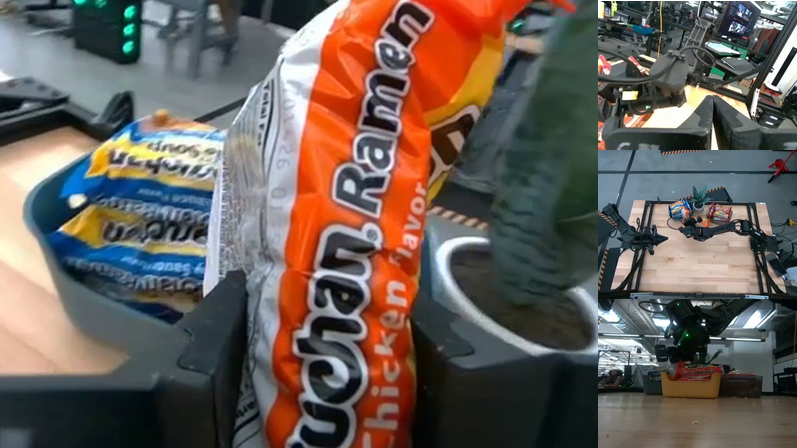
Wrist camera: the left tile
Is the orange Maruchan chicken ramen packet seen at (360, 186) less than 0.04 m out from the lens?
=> no
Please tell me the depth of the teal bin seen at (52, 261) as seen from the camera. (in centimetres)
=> Somewhere near 18.6 cm.
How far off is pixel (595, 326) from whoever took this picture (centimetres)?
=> Somewhere near 23.8 cm.
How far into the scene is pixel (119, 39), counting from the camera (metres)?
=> 2.762 m.
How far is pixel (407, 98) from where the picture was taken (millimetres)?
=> About 76 mm.
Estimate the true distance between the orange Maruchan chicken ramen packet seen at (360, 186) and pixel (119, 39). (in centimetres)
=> It's about 323.0 cm.
